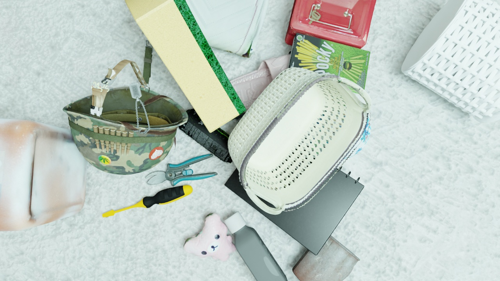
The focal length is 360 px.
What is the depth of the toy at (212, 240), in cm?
73.0
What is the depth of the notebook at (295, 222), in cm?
71.9
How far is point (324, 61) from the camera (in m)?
0.68
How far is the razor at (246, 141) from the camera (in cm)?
74.9
